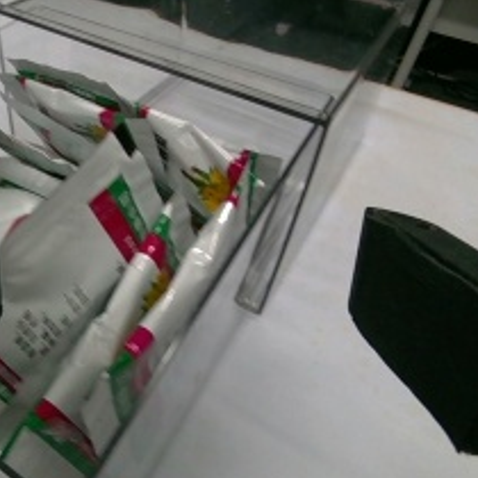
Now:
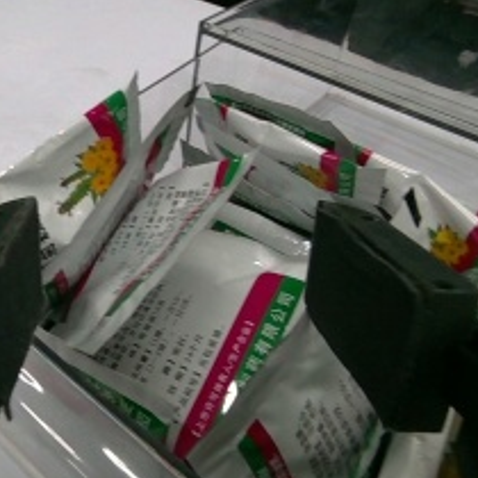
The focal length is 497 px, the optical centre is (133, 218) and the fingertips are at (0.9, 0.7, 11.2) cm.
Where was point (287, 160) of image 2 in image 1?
[81, 123]
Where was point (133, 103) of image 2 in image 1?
out of view
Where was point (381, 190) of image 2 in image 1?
[156, 140]
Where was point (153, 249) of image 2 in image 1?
out of view
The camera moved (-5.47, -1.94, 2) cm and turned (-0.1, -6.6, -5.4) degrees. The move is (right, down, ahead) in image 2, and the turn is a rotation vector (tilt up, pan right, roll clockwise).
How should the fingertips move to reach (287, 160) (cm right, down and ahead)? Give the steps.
Same point in image 1: (81, 123)
Lens distortion: small
Without the rotation = (81, 123) rotated by (0.1, 6.6, 5.4) degrees = (148, 121)
Parallax in x = 148 - 287 = -139 px
Pixels from centre = 148 - 133 = 15 px
Depth = (focal length * move right - pixels from centre * move ahead) / parallax = (497 * (-5.47) - 15 * 2) / (-139) = (-2718.59 - 30) / (-139) = -2748.59 / (-139) = 19.8 cm
Right of the camera = (x - centre x) * depth / focal length = (287 - 133) * 19.8 / 497 = 6.1 cm
Down from the camera = (y - centre y) * depth / focal length = (160 - 218) * 19.8 / 497 = -2.3 cm
From the fingertips = (right, down, depth) - fingertips = (6.1, -2.3, 19.8) - (0.9, 0.7, 11.2) = (5.2, -3.0, 8.6) cm
Would closing now pinch that exact spot? no
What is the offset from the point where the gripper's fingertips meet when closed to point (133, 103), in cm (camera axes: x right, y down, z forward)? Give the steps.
Same point in image 1: out of view, so can't triangulate
Depth by eye ~ 15.8 cm
Right of the camera = (x - centre x) * depth / focal length = (133 - 133) * 15.8 / 497 = 0.0 cm
Down from the camera = (y - centre y) * depth / focal length = (103 - 218) * 15.8 / 497 = -3.7 cm
From the fingertips = (right, down, depth) - fingertips = (0.0, -3.7, 15.8) - (0.9, 0.7, 11.2) = (-0.9, -4.4, 4.6) cm
Would closing now pinch that exact spot? no
